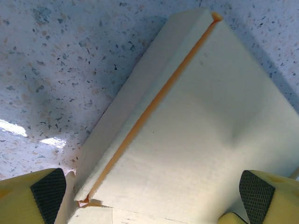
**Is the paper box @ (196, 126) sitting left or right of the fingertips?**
right

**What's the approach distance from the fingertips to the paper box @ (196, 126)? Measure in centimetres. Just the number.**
1.1

